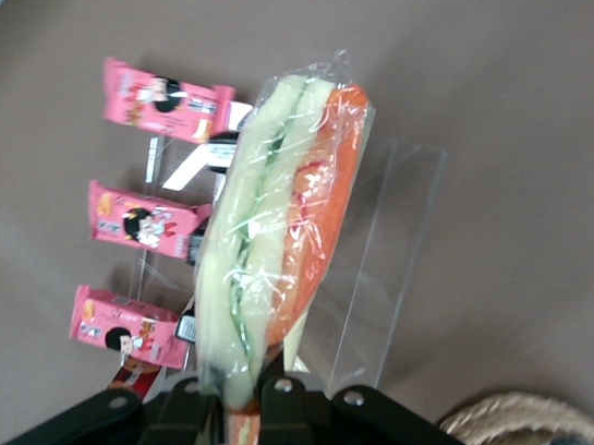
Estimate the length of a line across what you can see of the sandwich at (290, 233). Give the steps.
Actual span ≈ 4.8 cm
Edges: (215, 207), (333, 248)
Apparent span = √((333 - 215)² + (248 - 207)²) = 125 px
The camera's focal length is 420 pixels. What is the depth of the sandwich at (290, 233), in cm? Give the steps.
Distance = focal length · actual span / apparent span = 420 · 4.8 / 125 = 16.1 cm
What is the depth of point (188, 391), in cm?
10.6
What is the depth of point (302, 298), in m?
0.149
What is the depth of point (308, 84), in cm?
17.7
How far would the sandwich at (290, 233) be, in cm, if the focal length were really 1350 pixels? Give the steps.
Distance = focal length · actual span / apparent span = 1350 · 4.8 / 125 = 51.8 cm
